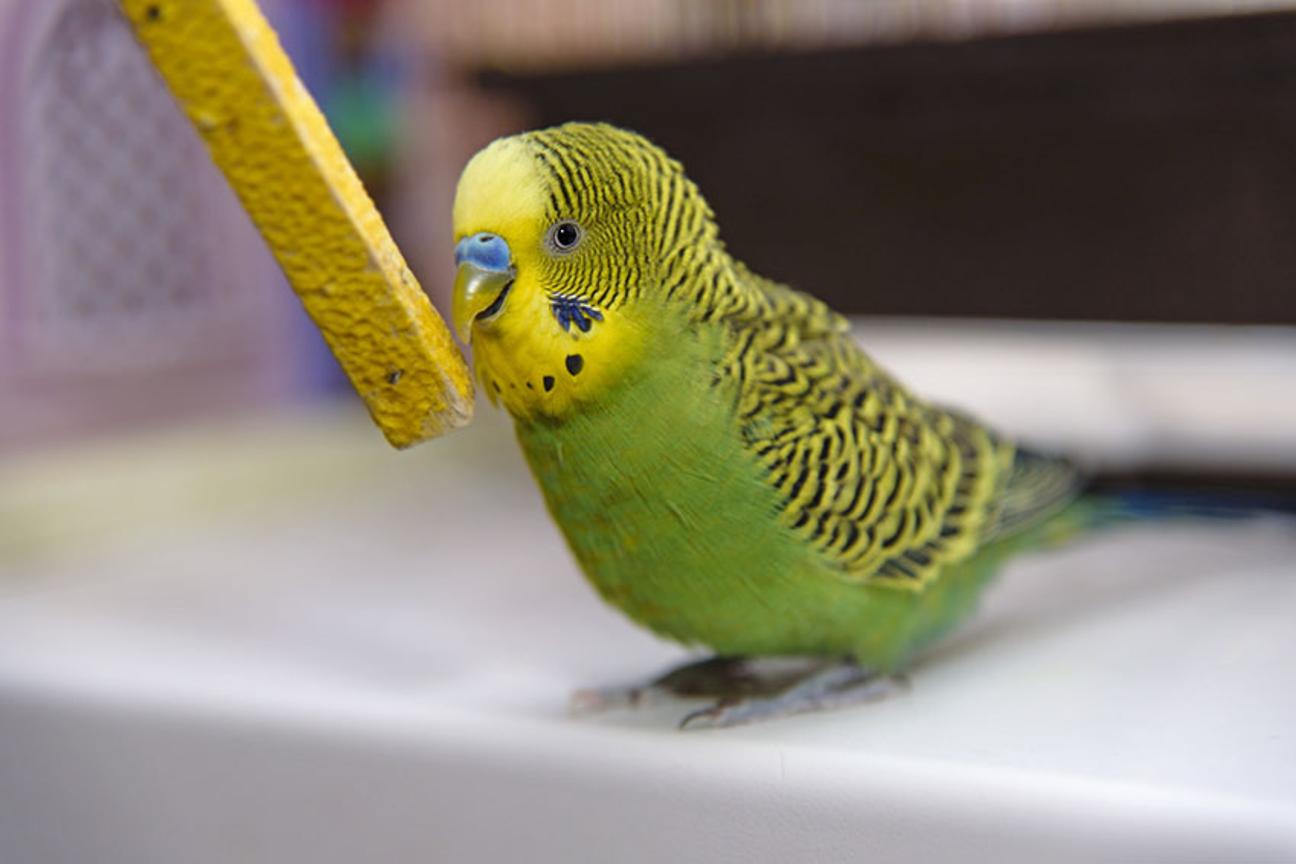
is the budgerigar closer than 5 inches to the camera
Nope
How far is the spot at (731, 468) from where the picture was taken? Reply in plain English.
Approximately 9 inches.
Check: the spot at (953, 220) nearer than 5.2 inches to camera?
Nope
